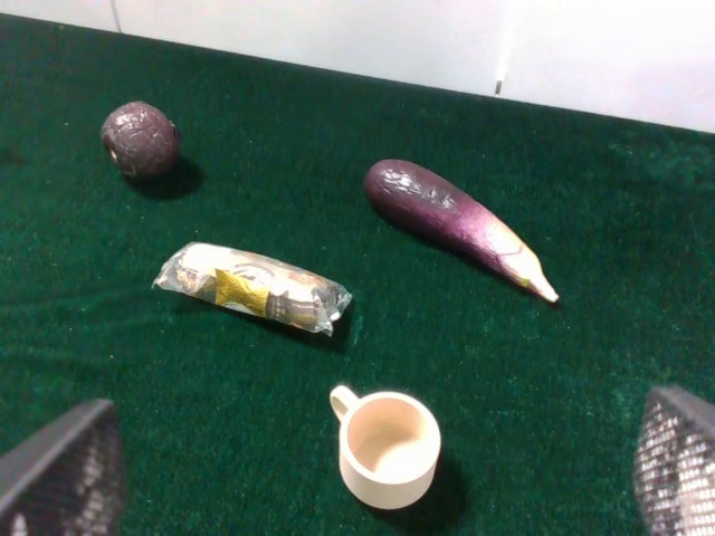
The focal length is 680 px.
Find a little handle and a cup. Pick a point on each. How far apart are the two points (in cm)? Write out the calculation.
Little handle: at (343, 399), depth ≈ 39.5 cm
Cup: at (391, 438), depth ≈ 40.6 cm
Offset across the image ≈ 3.8 cm
Depth offset = 40.6 - 39.5 = 1.1 cm
Distance = √(offset across the image² + depth offset²) = √(3.8² + 1.1²) = 4.0 cm
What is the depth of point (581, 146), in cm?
61.5
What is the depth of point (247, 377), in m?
0.442
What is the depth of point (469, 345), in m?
0.463
